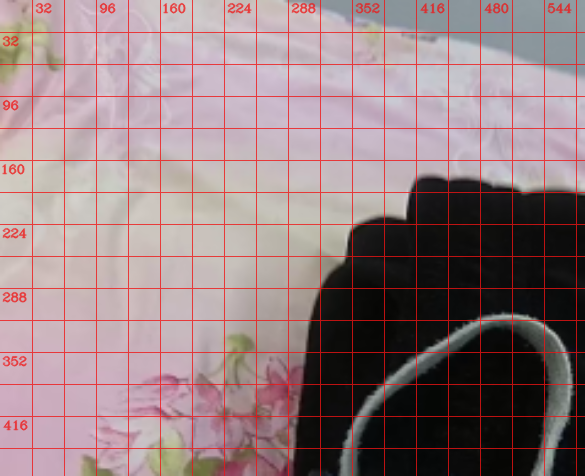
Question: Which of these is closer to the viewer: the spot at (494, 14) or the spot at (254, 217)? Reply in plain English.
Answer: Of the spot at (254, 217) and the spot at (494, 14), the one nearer the lens is the spot at (254, 217).

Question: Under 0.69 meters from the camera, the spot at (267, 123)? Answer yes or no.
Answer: Yes

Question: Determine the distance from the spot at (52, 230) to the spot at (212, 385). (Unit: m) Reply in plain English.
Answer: The direct distance between the spot at (52, 230) and the spot at (212, 385) works out to 0.146 meters.

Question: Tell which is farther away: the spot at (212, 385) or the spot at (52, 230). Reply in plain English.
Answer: For the spot at (212, 385) versus the spot at (52, 230), the deeper object is the spot at (52, 230).

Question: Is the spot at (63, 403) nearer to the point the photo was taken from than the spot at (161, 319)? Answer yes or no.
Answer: Yes

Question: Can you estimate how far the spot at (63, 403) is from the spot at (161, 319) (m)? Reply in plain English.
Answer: Between the spot at (161, 319) and the spot at (63, 403), the distance is 0.064 meters.

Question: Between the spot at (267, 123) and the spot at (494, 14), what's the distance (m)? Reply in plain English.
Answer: As the crow flies, the spot at (267, 123) to the spot at (494, 14) is 1.338 meters.

